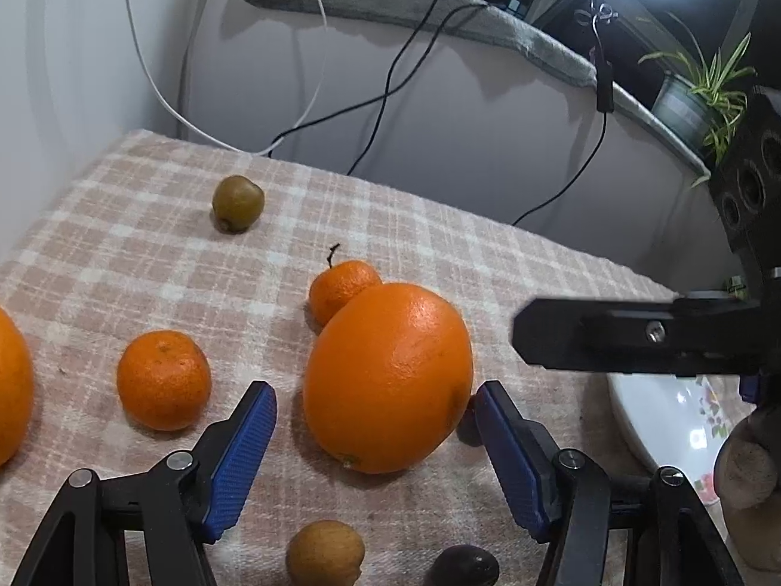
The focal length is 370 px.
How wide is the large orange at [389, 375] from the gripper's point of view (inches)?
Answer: 2.3
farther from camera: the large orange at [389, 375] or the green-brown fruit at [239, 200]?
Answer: green-brown fruit
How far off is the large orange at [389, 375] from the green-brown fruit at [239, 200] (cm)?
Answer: 14.3
